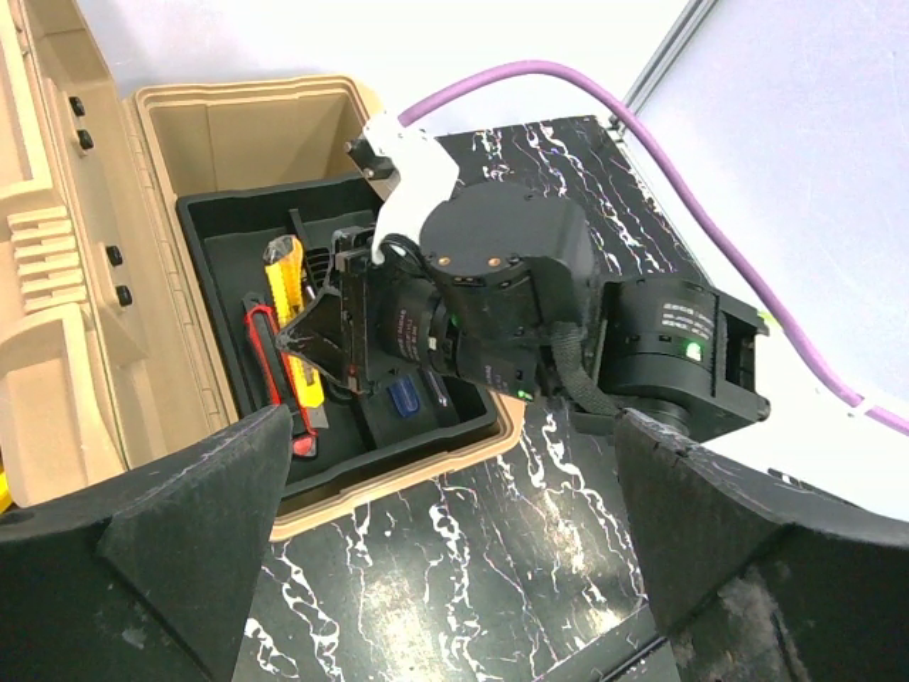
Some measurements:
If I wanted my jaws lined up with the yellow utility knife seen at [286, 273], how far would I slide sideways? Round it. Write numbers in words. left by twelve centimetres
